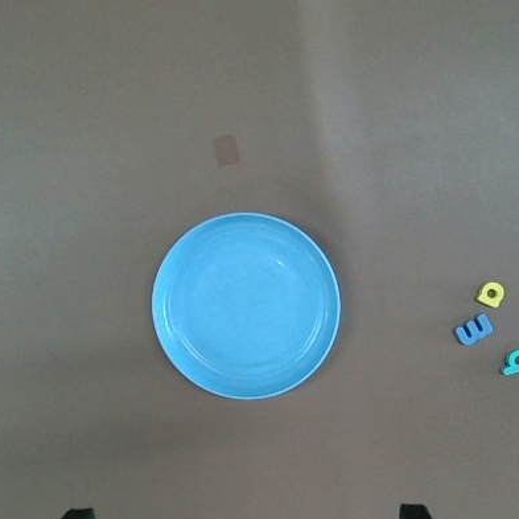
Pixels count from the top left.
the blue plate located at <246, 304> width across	0.20 metres.
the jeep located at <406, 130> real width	Jeep not visible.
